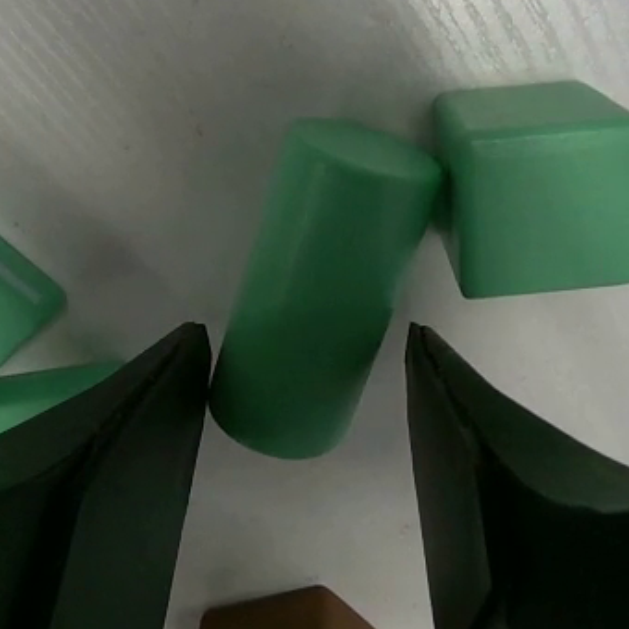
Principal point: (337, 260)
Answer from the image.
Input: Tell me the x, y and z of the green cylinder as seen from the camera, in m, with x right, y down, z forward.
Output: (-0.002, 0.005, 0.123)
